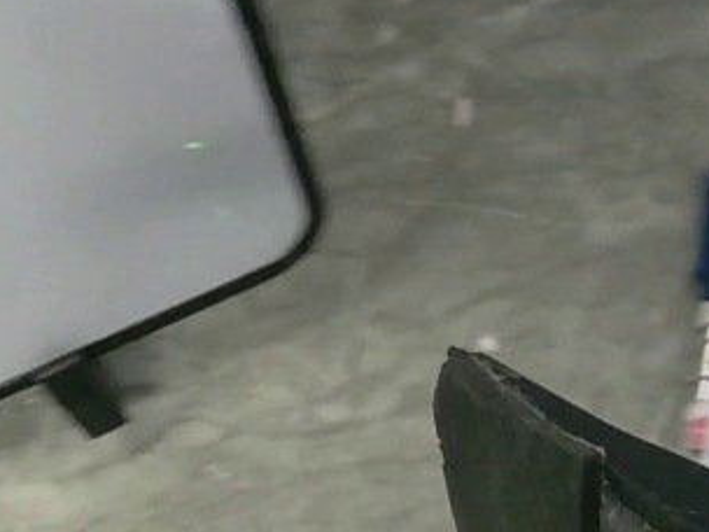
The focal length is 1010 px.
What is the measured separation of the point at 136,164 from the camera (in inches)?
8.71

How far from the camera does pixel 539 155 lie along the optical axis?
0.30 meters

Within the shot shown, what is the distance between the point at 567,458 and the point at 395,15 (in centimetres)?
22.4

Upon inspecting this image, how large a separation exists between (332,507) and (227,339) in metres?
0.06

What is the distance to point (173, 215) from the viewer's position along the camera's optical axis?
0.780ft

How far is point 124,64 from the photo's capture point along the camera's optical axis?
0.656 feet

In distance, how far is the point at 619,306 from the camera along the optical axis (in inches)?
11.92

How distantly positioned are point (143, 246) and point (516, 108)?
0.12 m

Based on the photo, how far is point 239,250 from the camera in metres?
0.26

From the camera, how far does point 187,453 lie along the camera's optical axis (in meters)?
0.29

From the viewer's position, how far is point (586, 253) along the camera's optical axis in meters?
0.30

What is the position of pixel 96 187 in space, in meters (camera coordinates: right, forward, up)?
(-0.058, 0.221, 0.018)

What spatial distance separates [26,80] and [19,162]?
21 millimetres

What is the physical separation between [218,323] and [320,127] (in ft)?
0.21

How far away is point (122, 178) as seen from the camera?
0.22 meters

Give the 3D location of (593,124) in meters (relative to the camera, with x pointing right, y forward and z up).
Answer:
(0.067, 0.307, 0.041)

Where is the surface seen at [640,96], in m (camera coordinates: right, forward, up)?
(0.080, 0.308, 0.049)
